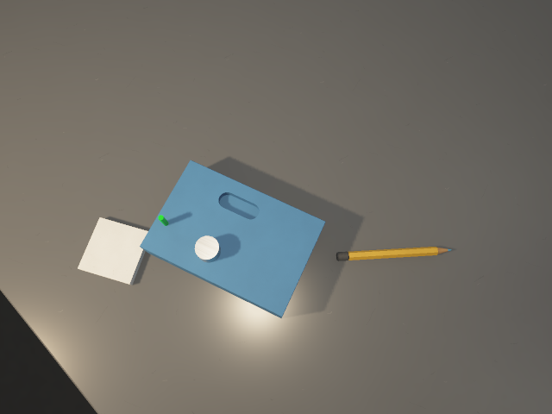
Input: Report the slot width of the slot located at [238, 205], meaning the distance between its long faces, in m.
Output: 0.02 m
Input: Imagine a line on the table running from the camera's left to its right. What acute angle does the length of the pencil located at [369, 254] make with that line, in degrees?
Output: 4 deg
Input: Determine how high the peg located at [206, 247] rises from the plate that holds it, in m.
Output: 0.02 m
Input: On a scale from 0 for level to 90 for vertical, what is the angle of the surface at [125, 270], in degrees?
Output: 0 deg
